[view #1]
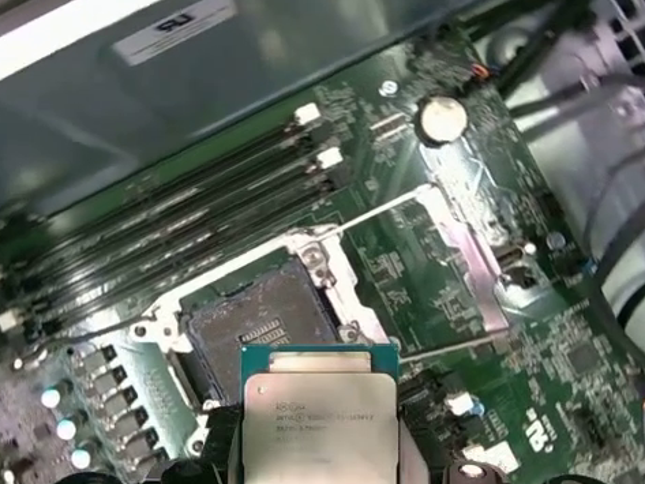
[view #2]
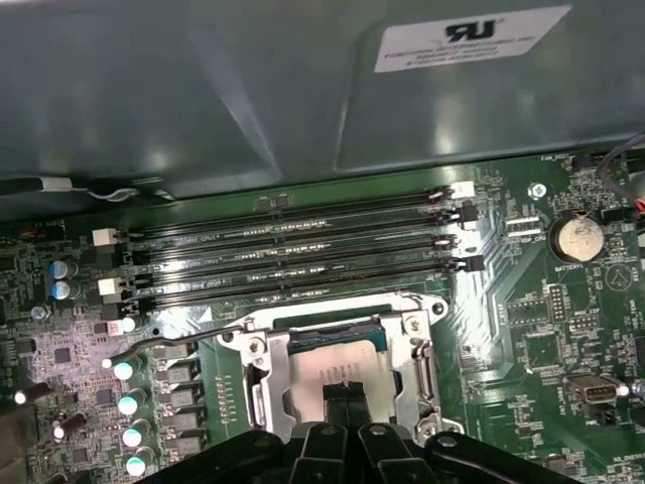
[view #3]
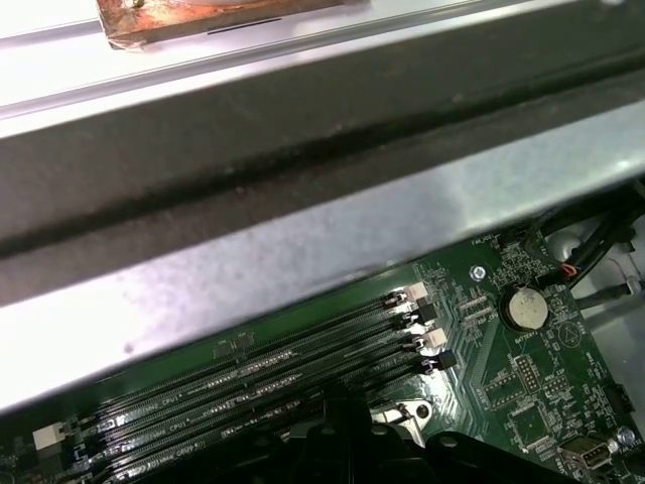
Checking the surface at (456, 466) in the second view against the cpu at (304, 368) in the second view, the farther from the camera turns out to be the cpu at (304, 368) in the second view.
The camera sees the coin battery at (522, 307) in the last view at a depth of 19 cm.
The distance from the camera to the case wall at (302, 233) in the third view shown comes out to 3 cm.
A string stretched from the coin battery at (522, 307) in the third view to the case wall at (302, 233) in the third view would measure 19 cm.
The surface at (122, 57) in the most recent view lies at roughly 22 cm from the camera.
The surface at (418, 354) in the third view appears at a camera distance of 18 cm.
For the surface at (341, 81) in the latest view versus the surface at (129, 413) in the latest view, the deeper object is the surface at (129, 413) in the latest view.
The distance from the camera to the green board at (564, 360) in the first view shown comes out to 25 cm.
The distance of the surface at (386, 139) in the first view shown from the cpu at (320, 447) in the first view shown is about 14 cm.
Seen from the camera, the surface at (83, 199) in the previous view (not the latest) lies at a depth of 16 cm.
